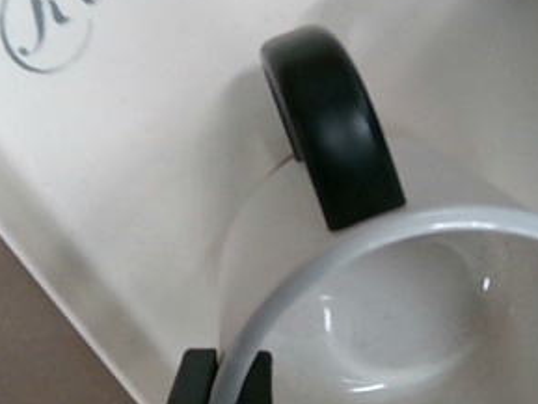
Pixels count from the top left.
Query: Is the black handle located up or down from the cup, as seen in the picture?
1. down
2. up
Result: 2. up
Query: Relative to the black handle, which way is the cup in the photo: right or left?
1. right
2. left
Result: 1. right
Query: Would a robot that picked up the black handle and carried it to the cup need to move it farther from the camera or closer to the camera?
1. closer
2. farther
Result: 2. farther
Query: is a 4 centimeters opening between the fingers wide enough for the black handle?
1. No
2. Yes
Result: 2. Yes
